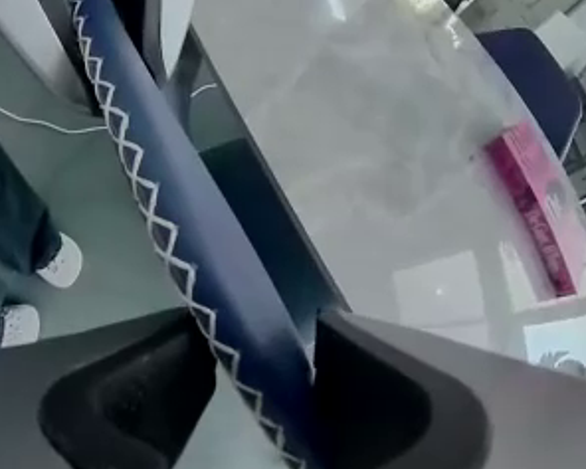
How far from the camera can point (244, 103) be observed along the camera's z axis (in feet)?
0.680

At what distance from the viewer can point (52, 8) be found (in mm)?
69

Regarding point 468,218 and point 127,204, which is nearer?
point 468,218

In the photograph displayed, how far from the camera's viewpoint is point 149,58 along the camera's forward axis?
0.099 m

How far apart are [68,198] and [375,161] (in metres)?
0.889

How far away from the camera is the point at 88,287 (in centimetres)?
74.0

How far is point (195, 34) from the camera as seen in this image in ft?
0.673

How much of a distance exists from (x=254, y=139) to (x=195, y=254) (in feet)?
0.476

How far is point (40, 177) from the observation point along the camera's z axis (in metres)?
0.718

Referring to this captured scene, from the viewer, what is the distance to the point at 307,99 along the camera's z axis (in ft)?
0.782

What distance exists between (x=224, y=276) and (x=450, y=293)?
24.0 cm

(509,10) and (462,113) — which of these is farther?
(509,10)

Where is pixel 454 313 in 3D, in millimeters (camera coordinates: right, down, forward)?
(140, 73, 252)

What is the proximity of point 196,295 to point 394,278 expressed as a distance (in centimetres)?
17.9

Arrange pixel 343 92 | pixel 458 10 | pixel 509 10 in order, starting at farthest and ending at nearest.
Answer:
1. pixel 458 10
2. pixel 509 10
3. pixel 343 92

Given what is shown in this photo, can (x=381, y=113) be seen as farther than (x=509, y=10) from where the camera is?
No

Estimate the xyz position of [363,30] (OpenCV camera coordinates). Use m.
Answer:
(0.096, -0.257, 0.322)

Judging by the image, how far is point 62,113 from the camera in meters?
0.770

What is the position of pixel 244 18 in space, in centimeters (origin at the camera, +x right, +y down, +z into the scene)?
(-4.5, -20.4, 23.4)

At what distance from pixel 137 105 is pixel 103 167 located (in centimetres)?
93.4

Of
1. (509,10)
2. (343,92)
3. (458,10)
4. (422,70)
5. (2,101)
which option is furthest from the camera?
(458,10)

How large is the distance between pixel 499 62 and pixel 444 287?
74.5 cm

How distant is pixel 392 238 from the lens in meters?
0.239
